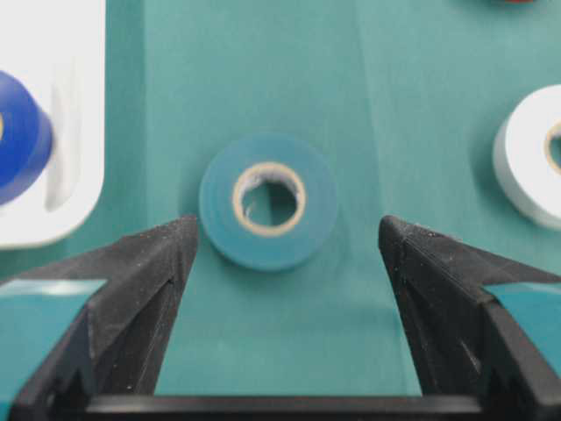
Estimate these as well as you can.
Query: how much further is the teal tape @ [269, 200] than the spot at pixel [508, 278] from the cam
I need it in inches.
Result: 7.8
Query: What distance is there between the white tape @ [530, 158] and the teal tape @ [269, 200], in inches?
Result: 5.5
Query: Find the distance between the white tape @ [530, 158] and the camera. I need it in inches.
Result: 11.6
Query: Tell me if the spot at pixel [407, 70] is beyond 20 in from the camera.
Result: No.
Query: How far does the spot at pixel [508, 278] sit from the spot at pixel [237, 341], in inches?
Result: 7.7
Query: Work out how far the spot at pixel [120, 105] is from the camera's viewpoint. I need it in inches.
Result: 12.4
